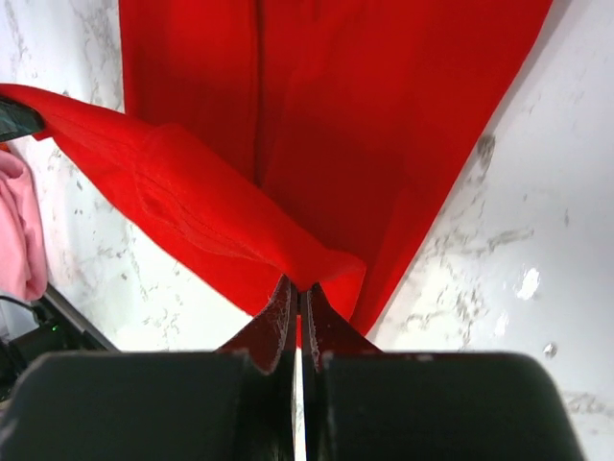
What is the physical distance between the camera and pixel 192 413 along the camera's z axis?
1.22 inches

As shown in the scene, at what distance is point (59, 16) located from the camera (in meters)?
0.304

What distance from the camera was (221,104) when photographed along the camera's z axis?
224 mm

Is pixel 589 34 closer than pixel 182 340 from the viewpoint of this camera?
Yes

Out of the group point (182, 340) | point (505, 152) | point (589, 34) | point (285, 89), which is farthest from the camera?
point (182, 340)

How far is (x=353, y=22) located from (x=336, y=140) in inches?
2.05

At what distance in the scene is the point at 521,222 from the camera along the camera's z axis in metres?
0.158

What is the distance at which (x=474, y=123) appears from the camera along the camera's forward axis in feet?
0.486

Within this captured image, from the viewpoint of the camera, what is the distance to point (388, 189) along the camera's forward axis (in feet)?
0.589

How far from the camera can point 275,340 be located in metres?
0.084

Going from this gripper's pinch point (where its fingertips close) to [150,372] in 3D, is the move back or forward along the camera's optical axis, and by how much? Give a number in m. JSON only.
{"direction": "back", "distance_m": 0.116}

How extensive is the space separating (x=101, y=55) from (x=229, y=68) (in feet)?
0.481

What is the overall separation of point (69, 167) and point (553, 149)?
418 mm

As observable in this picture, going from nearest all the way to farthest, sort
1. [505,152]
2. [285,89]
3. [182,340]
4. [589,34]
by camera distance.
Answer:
[589,34] < [505,152] < [285,89] < [182,340]

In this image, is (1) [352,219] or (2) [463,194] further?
(1) [352,219]

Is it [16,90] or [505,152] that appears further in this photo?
[16,90]

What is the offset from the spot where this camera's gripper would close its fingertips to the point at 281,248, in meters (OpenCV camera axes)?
(-0.007, -0.014, -0.007)

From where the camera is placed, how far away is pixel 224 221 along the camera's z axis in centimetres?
15.6

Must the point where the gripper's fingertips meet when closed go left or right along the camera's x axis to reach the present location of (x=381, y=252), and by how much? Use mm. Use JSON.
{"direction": "right", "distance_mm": 41}

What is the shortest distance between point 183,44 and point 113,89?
10.2cm

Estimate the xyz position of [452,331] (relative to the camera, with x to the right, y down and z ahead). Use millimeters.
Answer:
(76, 52, 194)

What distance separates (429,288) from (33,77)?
1.366ft

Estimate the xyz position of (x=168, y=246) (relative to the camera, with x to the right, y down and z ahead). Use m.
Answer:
(-0.109, 0.012, 0.298)

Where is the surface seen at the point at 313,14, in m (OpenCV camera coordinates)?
(0.004, -0.098, 0.168)

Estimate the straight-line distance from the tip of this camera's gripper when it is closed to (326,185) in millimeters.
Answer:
69

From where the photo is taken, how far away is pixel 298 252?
0.467ft

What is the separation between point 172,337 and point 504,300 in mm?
316
